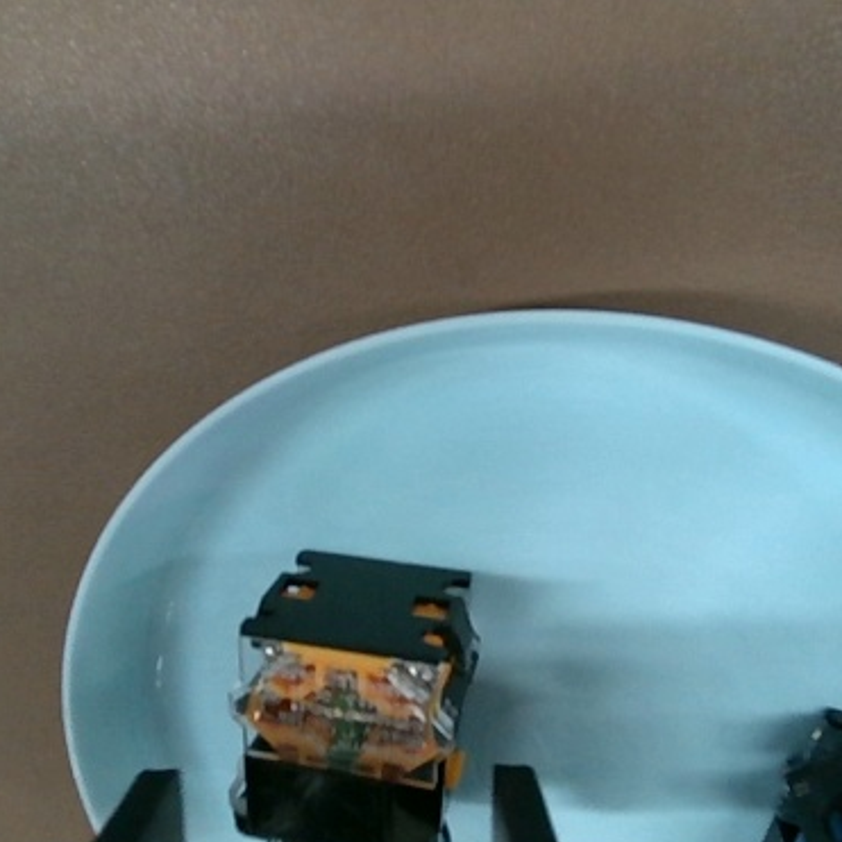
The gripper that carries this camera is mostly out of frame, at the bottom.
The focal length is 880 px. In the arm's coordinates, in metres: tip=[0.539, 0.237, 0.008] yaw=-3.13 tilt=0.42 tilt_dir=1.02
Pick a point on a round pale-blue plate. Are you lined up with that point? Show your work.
Round pale-blue plate: at (616, 495)
Where the gripper would land: (340, 812)
Gap right in the picture ≈ 0.045 m
Gap up in the picture ≈ 0.062 m
Picture right, in the arm's axes = (cos(yaw), sin(yaw)) = (cos(-3.13), sin(-3.13)) = (-1.000, -0.012)
Picture up, in the arm's axes = (-sin(yaw), cos(yaw)) = (0.012, -1.000)
Move = gap right × picture right + gap up × picture up = 0.045 × (-1.000, -0.012) + 0.062 × (0.012, -1.000) = (-0.044, -0.063) m
Goal = tip + move = (0.539, 0.237) + (-0.044, -0.063) = (0.495, 0.174) m
Length of the move = √((-0.044)² + (-0.063)²) = 0.077 m
Lined up (within 0.02 m)? 0.077 ≥ 0.02, so no
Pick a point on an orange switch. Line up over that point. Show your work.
Orange switch: at (350, 709)
Where the gripper would land: (340, 812)
Gap right in the picture ≈ 0.007 m
Gap up in the picture ≈ 0.035 m
Picture right, in the arm's axes = (cos(yaw), sin(yaw)) = (cos(-3.13), sin(-3.13)) = (-1.000, -0.012)
Picture up, in the arm's axes = (-sin(yaw), cos(yaw)) = (0.012, -1.000)
Move = gap right × picture right + gap up × picture up = 0.007 × (-1.000, -0.012) + 0.035 × (0.012, -1.000) = (-0.007, -0.035) m
Goal = tip + move = (0.539, 0.237) + (-0.007, -0.035) = (0.532, 0.202) m
Length of the move = √((-0.007)² + (-0.035)²) = 0.036 m
Lined up before the move (within 0.02 m)? 0.036 ≥ 0.02, so no
